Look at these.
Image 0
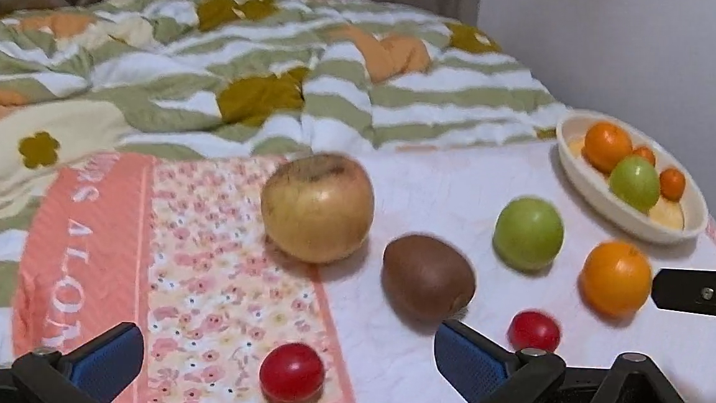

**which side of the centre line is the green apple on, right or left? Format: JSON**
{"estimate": "right"}

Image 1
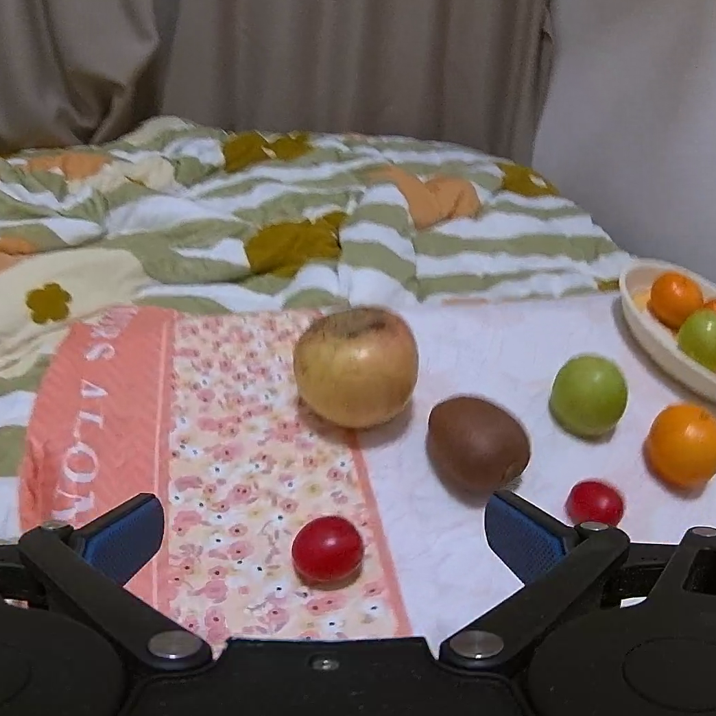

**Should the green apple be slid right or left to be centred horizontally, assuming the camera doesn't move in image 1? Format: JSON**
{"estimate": "left"}

